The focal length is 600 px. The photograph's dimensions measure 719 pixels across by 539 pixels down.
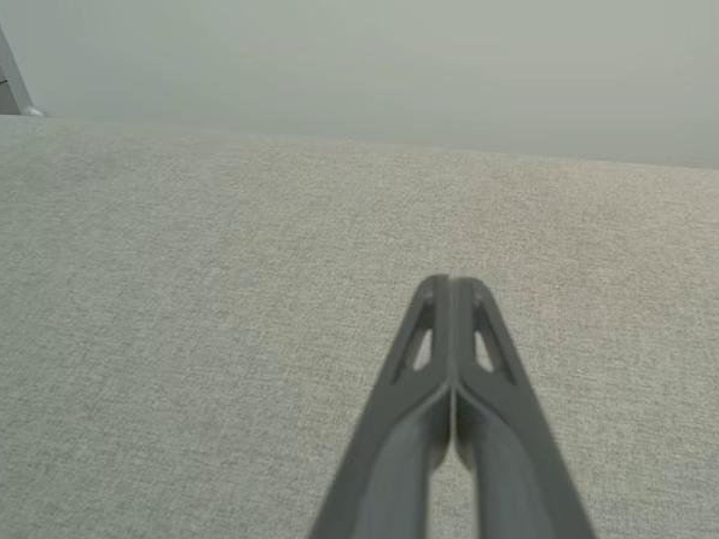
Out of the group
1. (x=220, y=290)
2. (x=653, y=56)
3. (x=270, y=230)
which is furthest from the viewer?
(x=653, y=56)

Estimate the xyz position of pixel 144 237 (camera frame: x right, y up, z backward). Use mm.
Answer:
(-124, 19, -360)

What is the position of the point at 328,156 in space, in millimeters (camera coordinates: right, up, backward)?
(-23, 84, -444)

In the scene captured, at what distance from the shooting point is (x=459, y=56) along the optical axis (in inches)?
24.00

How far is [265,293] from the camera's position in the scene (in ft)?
1.027

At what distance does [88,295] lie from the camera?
0.323 meters

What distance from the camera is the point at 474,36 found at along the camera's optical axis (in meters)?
0.591

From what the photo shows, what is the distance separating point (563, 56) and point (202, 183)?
1.261 feet

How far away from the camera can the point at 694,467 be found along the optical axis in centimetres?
21.9

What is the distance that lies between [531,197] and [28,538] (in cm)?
31.1

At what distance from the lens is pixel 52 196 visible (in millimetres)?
409

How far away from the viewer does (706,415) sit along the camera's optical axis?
0.235 metres

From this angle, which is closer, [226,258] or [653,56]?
[226,258]

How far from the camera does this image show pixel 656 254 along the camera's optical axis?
32.0 cm

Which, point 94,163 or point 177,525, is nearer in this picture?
point 177,525

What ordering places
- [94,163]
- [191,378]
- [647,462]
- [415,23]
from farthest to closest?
[415,23] → [94,163] → [191,378] → [647,462]

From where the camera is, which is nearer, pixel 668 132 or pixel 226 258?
pixel 226 258

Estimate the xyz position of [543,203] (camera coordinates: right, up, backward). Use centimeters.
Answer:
(11.8, 4.2, -37.1)

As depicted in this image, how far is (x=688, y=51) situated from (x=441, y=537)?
0.529 metres

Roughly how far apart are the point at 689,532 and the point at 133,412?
22.1 cm

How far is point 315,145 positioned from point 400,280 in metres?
0.191

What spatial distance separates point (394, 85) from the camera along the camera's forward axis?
65.7 cm

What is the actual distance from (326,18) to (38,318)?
1.479 feet
